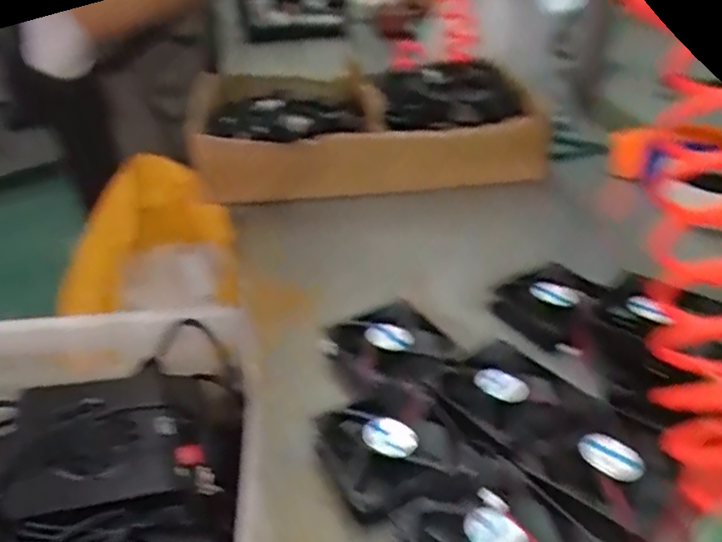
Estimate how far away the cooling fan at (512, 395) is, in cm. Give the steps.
Edges: (451, 362), (559, 436)
Physical span ~ 10.5 cm
Span in the image = sqrt((559 - 451)**2 + (436 - 362)**2) = 131 px
Focal length ~ 620 px
Depth = focal length * physical span / span in the image = 620 * 10.5 / 131 = 49.7 cm
